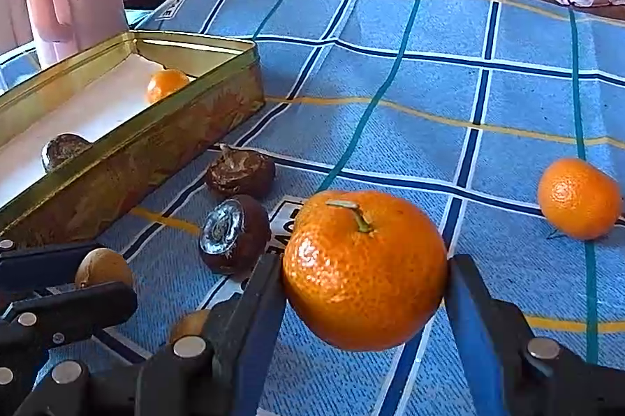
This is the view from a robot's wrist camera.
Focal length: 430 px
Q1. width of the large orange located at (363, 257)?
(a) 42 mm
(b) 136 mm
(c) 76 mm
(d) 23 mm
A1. a

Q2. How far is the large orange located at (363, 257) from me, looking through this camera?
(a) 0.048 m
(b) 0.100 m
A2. b

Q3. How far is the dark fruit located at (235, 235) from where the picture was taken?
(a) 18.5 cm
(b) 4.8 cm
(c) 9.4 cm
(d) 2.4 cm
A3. a

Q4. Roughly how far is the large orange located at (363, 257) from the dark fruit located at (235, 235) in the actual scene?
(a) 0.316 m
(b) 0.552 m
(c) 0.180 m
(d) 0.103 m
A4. d

